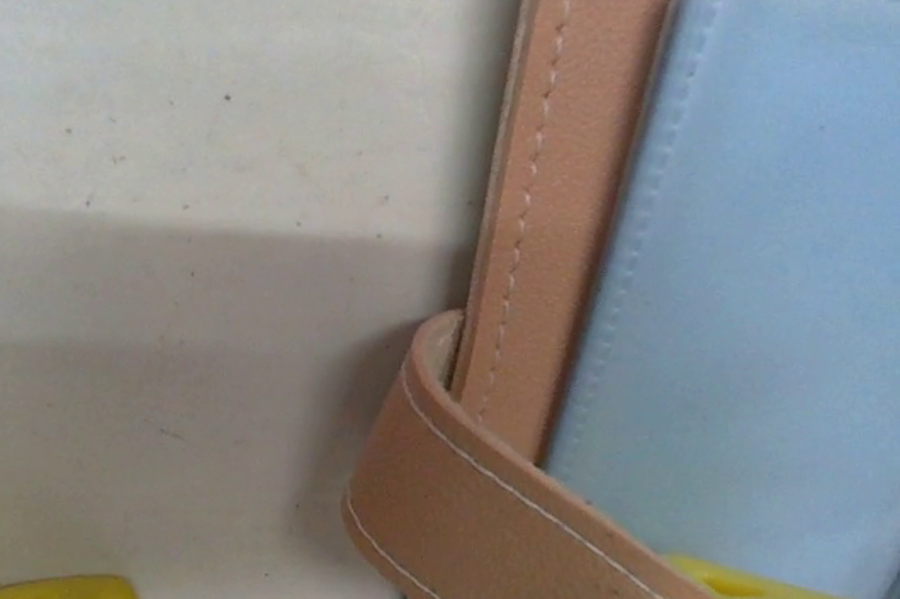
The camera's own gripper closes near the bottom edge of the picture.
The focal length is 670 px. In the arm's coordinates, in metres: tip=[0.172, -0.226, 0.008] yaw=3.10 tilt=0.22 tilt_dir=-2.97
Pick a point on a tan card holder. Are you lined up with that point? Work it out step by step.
Tan card holder: pixel (510, 567)
Where the gripper would land: (368, 590)
Offset right in the picture: about 0.009 m
Offset up in the picture: about 0.023 m
Picture right, in the arm's axes = (cos(yaw), sin(yaw)) = (cos(3.10), sin(3.10)) = (-0.999, 0.042)
Picture up, in the arm's axes = (-sin(yaw), cos(yaw)) = (-0.042, -0.999)
Move = offset right * picture right + offset up * picture up = 0.009 * (-0.999, 0.042) + 0.023 * (-0.042, -0.999) = (-0.010, -0.023) m
New position = tip + move = (0.172, -0.226) + (-0.010, -0.023) = (0.162, -0.249) m
Distance to move = sqrt((-0.010)^2 + (-0.023)^2) = 0.025 m
Lined up (within 0.02 m)? 0.025 >= 0.02, so no
